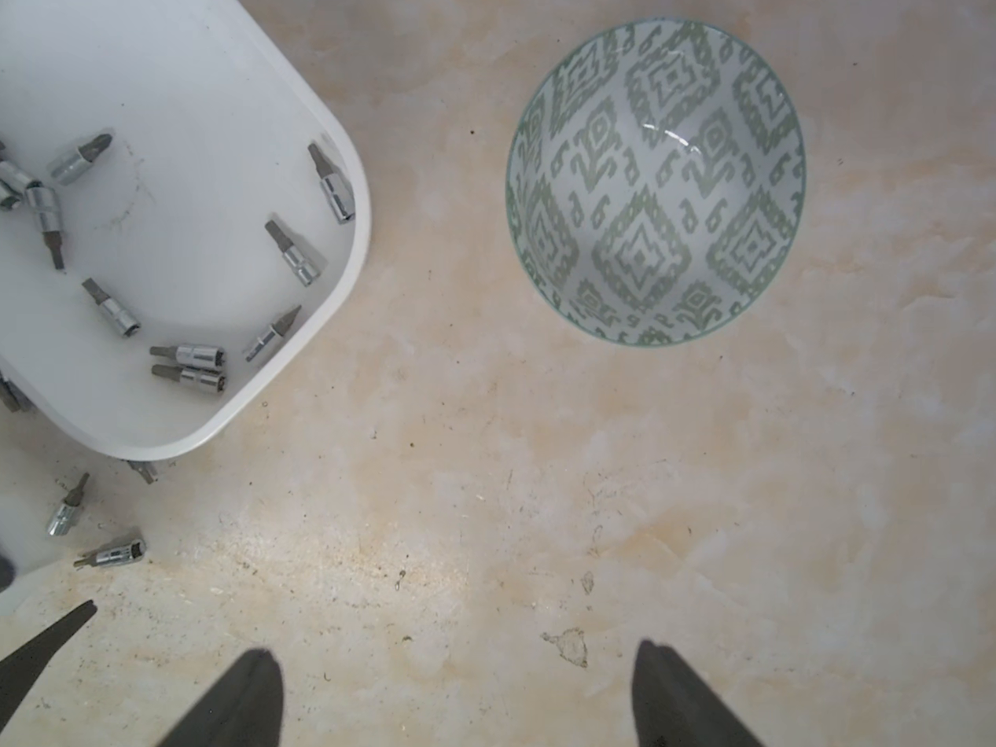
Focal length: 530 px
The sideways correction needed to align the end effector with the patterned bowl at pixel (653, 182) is 9.2 centimeters right.
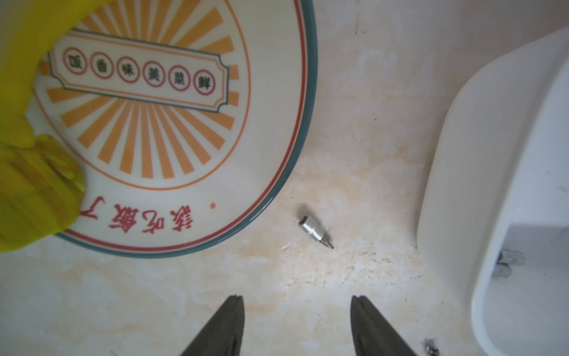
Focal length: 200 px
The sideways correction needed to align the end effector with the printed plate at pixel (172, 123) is 7.2 centimeters left.
